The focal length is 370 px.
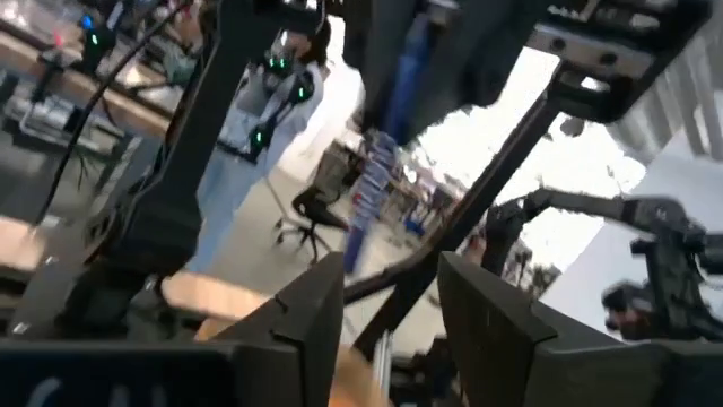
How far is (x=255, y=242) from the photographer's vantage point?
3.151 metres

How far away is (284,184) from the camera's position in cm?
497.5

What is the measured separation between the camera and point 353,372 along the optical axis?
535 mm

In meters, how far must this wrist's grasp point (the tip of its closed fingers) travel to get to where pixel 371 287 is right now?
0.414

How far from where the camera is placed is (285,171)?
5.260 m

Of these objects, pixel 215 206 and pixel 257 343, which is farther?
pixel 215 206

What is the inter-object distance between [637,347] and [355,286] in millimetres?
479

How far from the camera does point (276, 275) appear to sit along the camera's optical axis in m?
2.876

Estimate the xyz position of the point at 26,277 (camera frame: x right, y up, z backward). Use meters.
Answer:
(-0.345, -0.072, -0.370)

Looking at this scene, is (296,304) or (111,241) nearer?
(296,304)

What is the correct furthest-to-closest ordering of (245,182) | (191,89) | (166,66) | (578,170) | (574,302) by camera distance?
1. (578,170)
2. (574,302)
3. (245,182)
4. (166,66)
5. (191,89)

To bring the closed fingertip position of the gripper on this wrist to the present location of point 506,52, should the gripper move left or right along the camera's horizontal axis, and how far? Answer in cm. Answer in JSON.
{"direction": "right", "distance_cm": 4.5}

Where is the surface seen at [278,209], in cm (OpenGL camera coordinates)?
(-99.1, -3.0, -424.9)

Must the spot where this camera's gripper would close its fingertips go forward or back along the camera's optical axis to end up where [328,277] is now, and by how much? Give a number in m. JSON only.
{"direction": "back", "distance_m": 0.023}

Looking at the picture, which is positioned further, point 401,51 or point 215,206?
point 215,206

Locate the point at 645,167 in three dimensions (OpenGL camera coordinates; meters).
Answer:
(2.639, 0.367, -3.395)

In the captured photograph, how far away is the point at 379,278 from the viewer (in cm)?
51.9

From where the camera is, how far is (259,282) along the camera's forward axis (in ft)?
8.582

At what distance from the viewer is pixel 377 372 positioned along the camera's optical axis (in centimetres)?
53.7

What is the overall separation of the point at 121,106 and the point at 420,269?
1.181 metres

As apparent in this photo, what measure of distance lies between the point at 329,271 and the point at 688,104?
13.169ft

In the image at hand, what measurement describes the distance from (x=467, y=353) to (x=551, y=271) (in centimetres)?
369.3

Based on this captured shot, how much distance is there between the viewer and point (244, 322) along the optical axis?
0.065 metres

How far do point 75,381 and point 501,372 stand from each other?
0.220 ft

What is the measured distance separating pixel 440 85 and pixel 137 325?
42.6 centimetres

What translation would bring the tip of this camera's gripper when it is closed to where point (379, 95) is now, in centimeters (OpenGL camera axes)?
(-0.5, 5.7, -1.4)

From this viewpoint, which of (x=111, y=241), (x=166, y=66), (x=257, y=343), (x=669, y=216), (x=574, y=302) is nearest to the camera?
(x=257, y=343)
